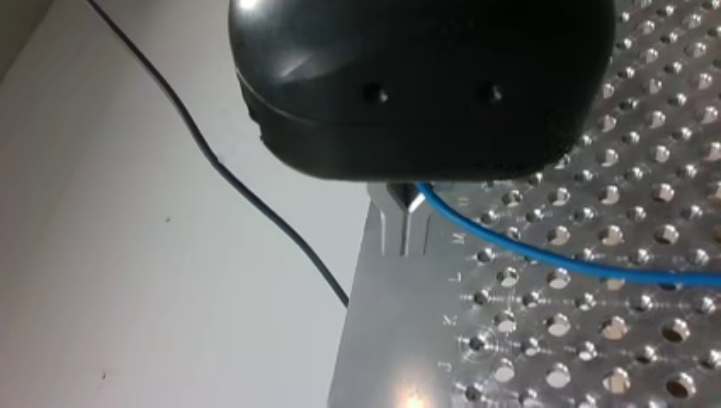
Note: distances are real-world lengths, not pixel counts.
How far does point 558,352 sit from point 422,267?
2.69 inches

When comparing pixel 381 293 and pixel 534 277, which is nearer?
pixel 534 277

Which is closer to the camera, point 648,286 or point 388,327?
point 648,286

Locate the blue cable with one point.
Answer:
(545, 255)

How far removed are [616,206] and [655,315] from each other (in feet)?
0.162

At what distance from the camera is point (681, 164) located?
0.720 ft

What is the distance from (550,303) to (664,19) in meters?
0.163

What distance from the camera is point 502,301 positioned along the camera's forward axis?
218mm

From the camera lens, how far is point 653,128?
23.3cm

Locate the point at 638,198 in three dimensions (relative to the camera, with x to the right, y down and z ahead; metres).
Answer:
(0.115, -0.009, 0.219)

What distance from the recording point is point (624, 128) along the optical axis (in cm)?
23.8

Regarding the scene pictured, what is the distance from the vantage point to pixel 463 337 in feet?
0.706

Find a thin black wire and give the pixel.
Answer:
(255, 204)

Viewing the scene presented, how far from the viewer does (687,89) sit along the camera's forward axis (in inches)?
9.30

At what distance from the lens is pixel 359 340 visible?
0.758 ft

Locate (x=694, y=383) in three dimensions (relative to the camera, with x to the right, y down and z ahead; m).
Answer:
(0.113, 0.056, 0.178)

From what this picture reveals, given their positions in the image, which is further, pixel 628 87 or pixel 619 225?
pixel 628 87

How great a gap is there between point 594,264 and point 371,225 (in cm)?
10.5

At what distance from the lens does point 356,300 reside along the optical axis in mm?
242
